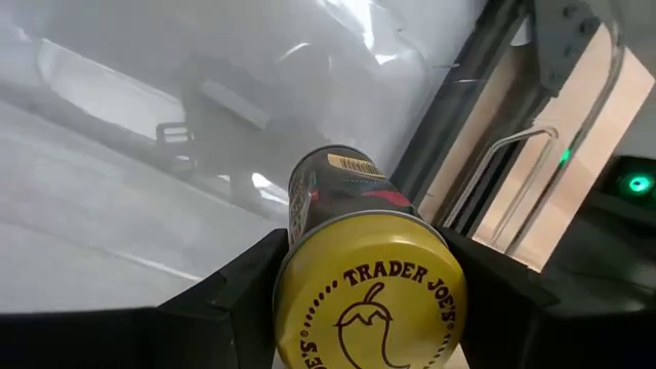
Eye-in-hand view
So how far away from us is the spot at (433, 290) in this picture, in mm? Maybe 77 mm.
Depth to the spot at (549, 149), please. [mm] 264 mm.
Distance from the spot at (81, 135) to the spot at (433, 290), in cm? My estimate is 19.2 cm.
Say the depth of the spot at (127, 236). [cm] I'd say 19.4 cm.
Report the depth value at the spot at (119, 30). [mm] Close to 169 mm.
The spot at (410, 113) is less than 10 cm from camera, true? No
